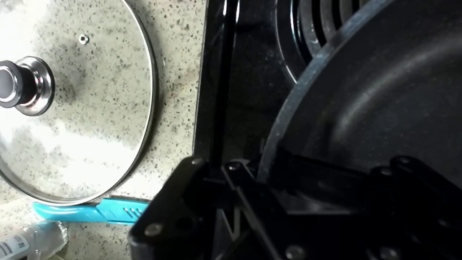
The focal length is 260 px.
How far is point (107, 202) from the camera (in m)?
0.287
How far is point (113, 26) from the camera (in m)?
0.280
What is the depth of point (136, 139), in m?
0.280
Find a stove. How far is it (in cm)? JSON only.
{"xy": [265, 35], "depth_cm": 19.1}
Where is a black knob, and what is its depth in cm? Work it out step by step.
Location: (18, 86)
Edges: (18, 66), (18, 104)
Apparent span = 104 - 66 = 38 px
True span ~ 3.6 cm
Depth = focal length * true span / apparent span = 260 * 3.6 / 38 = 24.6 cm
